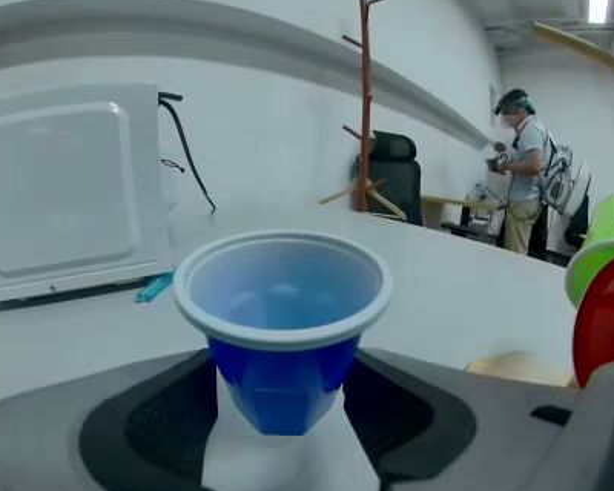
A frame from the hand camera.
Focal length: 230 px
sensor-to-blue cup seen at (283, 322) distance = 97 mm
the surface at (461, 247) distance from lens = 474 mm
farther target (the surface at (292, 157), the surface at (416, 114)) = the surface at (416, 114)
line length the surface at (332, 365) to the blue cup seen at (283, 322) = 35 mm
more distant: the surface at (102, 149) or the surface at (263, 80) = the surface at (263, 80)
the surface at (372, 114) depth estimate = 1244 mm
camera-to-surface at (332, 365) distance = 67 mm
